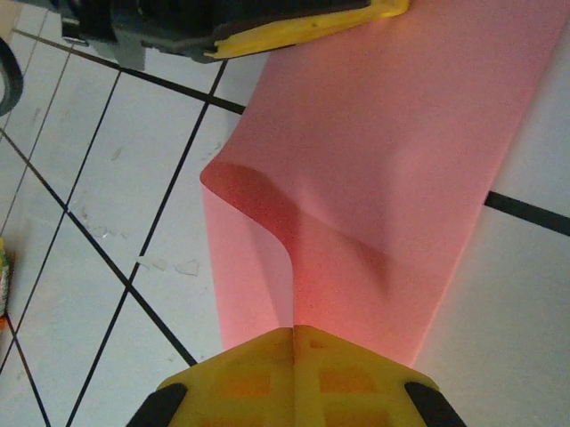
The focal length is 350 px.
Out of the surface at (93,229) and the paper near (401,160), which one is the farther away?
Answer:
The surface at (93,229)
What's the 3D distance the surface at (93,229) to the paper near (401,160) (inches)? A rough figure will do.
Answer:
Approximately 7 in
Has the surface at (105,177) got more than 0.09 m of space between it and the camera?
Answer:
Yep
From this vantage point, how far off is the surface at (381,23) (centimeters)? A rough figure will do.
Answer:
Approximately 12 cm
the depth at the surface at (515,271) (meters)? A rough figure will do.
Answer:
Approximately 0.08 m
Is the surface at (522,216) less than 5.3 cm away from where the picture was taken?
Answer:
Nope
